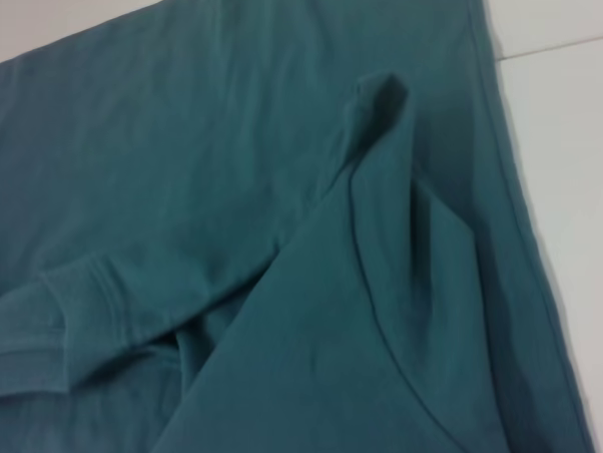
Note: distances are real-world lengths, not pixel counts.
the spot at pixel (437, 394) ↔ the spot at pixel (491, 187) distance = 9.3cm
range to the spot at pixel (491, 444) = 20.2cm
depth at the spot at pixel (437, 394) = 21.8cm
the spot at pixel (363, 366)–the spot at pixel (491, 444) distance = 5.3cm
